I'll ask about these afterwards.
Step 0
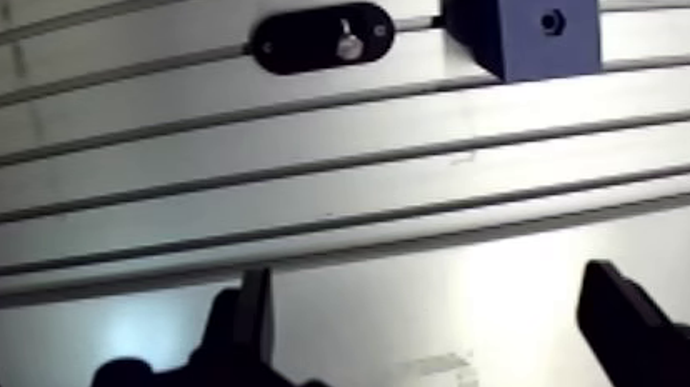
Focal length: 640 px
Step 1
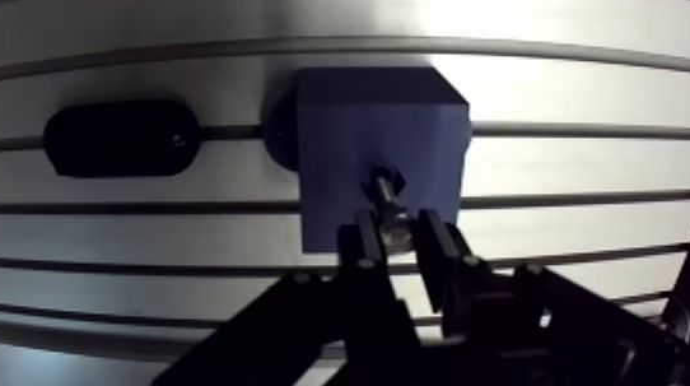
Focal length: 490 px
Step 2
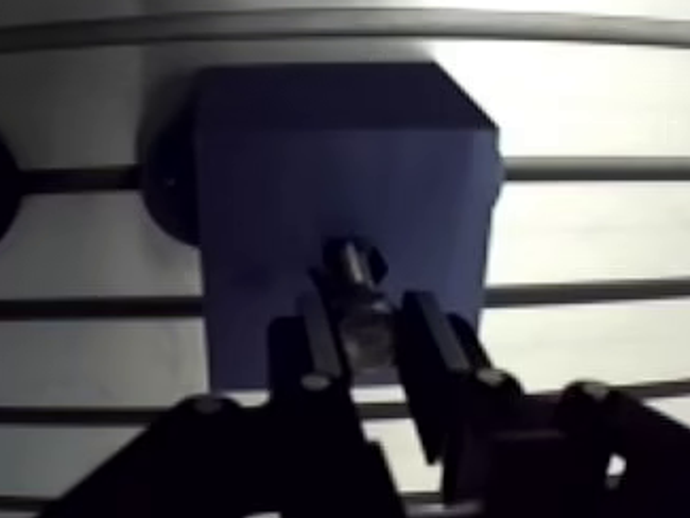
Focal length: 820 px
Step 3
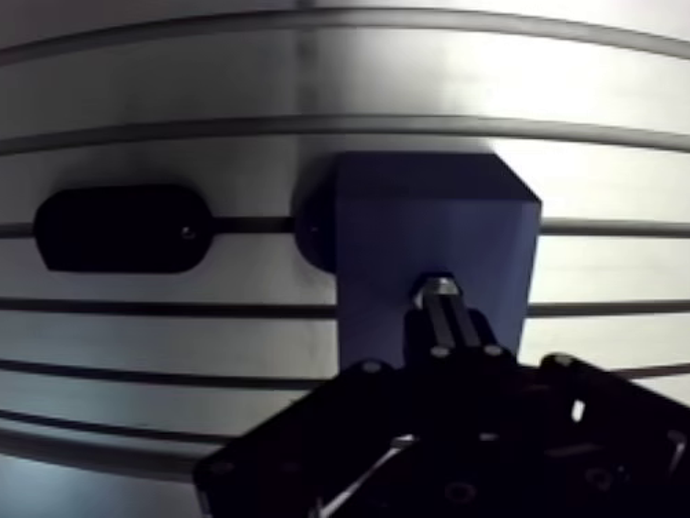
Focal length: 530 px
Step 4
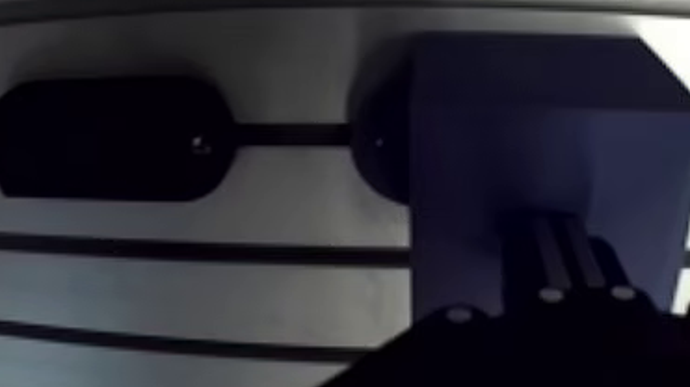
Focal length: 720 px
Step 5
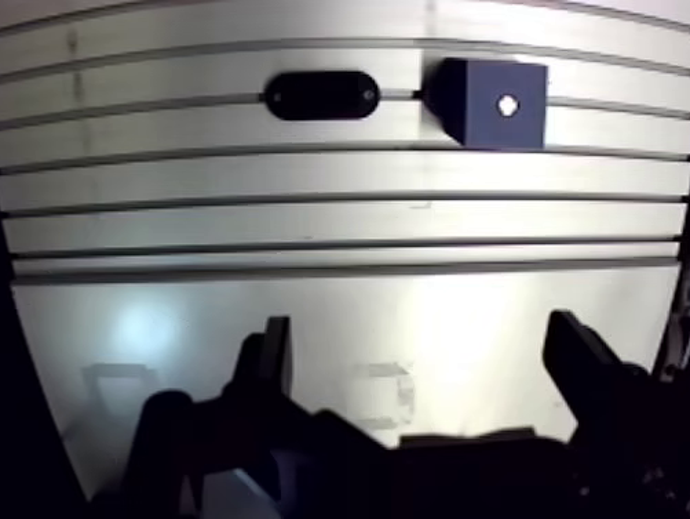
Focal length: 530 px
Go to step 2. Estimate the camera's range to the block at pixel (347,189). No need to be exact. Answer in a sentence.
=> I'd say 198mm.
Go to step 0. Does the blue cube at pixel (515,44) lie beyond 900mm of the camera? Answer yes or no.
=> No
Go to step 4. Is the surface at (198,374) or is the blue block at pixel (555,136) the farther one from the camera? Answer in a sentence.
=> The surface at (198,374) is further.
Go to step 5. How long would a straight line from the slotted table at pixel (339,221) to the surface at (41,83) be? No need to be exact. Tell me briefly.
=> Looks like 338mm.
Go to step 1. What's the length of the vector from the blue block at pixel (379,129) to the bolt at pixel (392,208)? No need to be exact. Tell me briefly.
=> Around 39mm.
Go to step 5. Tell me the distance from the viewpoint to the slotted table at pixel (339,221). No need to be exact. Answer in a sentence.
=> The slotted table at pixel (339,221) sits about 525mm away.
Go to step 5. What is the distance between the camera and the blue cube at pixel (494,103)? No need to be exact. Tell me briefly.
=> Approximately 418mm.
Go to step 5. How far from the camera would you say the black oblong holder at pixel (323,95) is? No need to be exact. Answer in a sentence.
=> That's 460mm.
